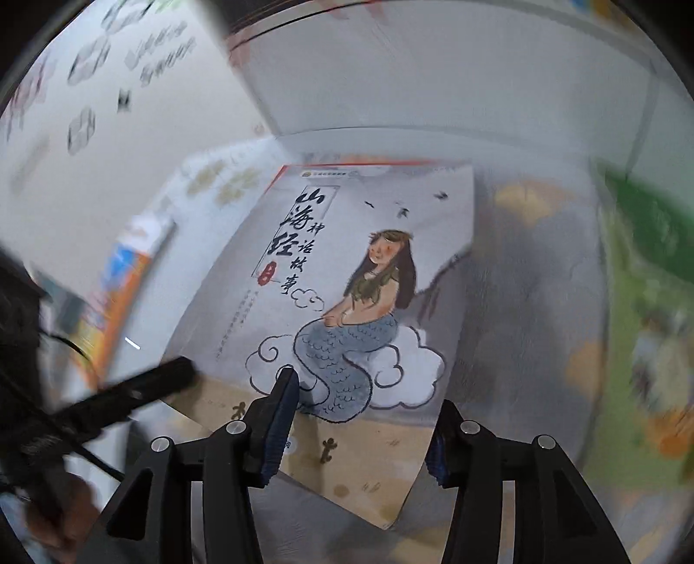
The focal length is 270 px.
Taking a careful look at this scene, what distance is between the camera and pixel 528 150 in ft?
0.69

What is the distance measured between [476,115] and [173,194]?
472 millimetres

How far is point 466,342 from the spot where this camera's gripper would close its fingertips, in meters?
0.07

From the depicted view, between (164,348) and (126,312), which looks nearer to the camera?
(164,348)

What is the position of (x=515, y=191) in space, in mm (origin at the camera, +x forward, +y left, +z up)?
(190, -150, 101)

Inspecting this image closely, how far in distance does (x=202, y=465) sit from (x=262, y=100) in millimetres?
401

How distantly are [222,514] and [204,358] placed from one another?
129mm

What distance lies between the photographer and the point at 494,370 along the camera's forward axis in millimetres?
137

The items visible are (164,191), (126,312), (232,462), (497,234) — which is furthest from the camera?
(164,191)

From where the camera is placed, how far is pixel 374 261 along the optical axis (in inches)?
6.27

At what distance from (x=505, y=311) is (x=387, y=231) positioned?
93 millimetres

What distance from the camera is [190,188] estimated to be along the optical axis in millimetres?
353

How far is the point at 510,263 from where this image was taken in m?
0.16

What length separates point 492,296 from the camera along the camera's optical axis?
0.512 ft

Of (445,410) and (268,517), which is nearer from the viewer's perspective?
(445,410)

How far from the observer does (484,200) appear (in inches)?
7.59

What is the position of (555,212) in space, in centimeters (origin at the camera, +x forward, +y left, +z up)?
(17.0, -18.1, 8.0)

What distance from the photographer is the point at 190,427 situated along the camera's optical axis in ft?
0.56

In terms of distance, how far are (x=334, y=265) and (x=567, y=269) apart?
17.3cm

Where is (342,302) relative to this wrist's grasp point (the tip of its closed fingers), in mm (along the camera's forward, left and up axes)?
(22, 4, 38)

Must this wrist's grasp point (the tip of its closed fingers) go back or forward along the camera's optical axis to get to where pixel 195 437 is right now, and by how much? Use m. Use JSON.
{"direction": "forward", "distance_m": 0.036}

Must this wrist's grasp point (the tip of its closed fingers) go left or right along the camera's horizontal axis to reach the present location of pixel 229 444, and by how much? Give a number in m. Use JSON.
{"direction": "left", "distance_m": 0.037}

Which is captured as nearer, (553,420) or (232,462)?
(232,462)

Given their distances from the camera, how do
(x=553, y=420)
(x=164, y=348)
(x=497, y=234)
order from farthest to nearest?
(x=164, y=348) > (x=497, y=234) > (x=553, y=420)

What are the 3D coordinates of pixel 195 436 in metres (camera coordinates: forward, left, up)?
(0.166, 0.119, -0.103)

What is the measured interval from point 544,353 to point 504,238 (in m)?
0.09

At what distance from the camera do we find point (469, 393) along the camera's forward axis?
0.14m
